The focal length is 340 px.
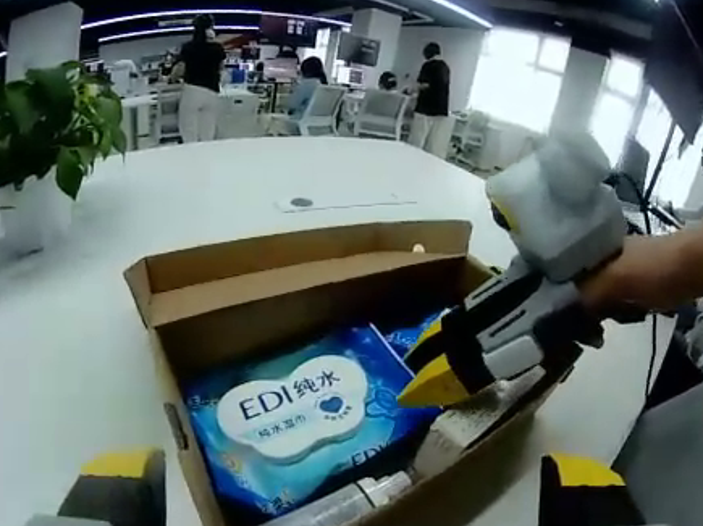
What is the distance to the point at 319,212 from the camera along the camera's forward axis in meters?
0.582

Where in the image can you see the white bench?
(0,347)

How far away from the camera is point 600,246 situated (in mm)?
150

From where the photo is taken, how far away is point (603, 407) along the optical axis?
11.25 inches

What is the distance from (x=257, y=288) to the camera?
0.263 meters

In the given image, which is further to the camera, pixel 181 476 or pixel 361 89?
pixel 361 89

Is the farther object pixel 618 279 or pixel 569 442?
pixel 569 442

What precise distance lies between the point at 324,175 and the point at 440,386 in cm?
65.0

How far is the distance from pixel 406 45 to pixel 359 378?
6713mm

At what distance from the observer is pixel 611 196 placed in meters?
0.145

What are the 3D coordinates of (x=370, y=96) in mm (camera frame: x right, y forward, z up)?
(178, 2966, 1599)

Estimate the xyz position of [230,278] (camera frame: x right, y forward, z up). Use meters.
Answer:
(-0.127, 0.341, -0.014)

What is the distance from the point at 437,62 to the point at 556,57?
2200 millimetres

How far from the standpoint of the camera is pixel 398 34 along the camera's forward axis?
512.4 cm

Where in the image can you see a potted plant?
[25, 146]

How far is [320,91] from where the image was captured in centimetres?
245.5

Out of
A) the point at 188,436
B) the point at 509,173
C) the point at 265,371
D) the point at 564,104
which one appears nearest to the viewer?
the point at 188,436

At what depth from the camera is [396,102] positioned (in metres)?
3.046

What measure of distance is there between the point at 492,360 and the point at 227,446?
0.169 meters
